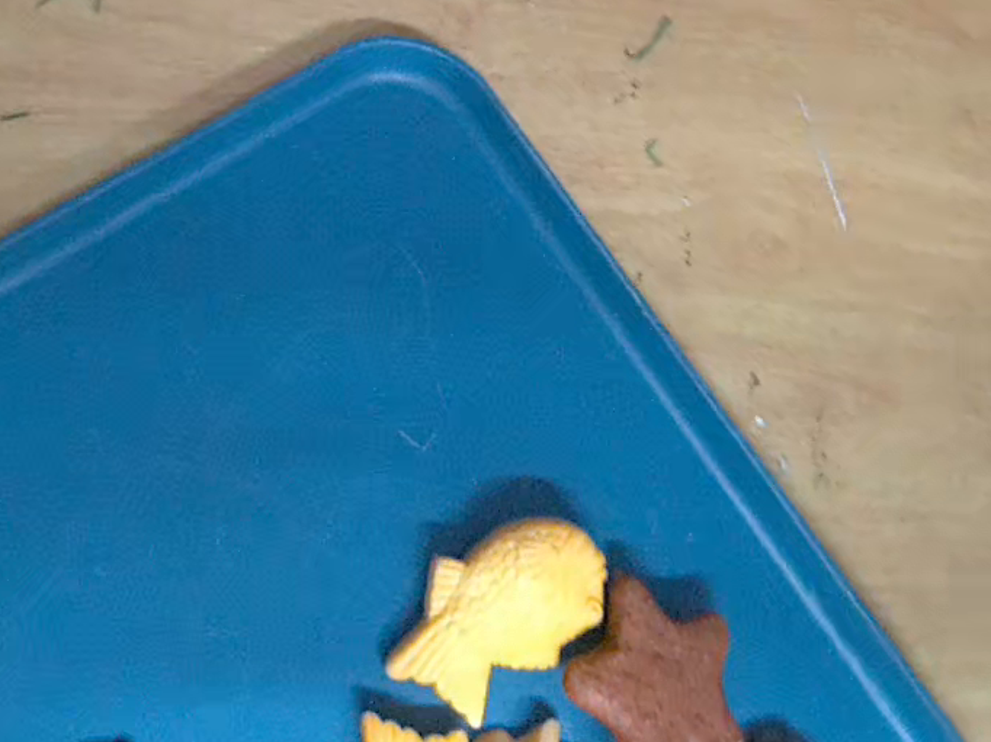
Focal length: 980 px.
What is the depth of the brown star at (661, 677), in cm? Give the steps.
Real size ~ 4.4 cm
Opposite edges: (590, 714), (729, 642)
Apparent size = sqrt((729 - 590)**2 + (714 - 642)**2) = 157 px
Depth = focal length * real size / apparent size = 980 * 4.4 / 157 = 27.5 cm
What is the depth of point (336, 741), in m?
0.25
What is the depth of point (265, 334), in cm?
28.1
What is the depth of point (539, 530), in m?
0.26
